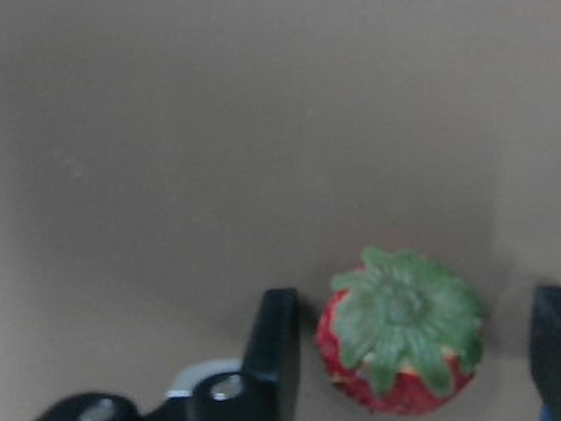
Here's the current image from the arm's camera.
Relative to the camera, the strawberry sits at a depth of 13.0 cm.
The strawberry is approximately 3.2 cm in width.
